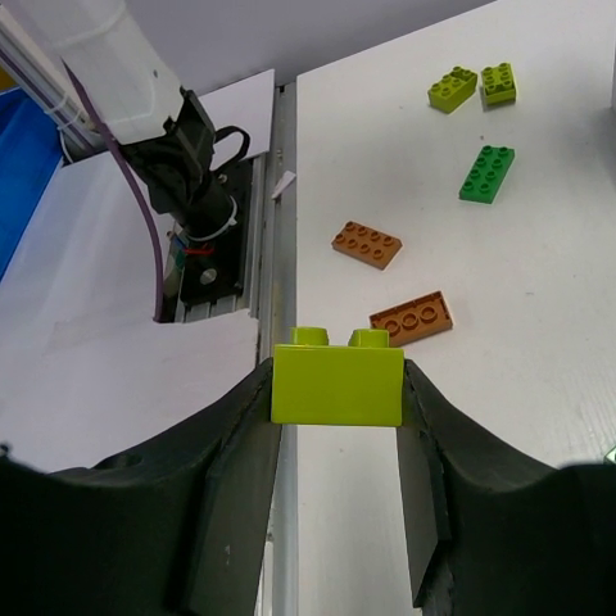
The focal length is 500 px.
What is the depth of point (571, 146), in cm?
46.8
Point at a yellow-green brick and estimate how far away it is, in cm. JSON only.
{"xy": [497, 77], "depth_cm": 52.7}
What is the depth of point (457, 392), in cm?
37.8
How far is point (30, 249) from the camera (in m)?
0.699
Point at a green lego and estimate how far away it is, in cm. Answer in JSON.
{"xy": [329, 385], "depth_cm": 12.3}
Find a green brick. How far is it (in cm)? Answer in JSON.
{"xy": [488, 172], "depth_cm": 46.8}
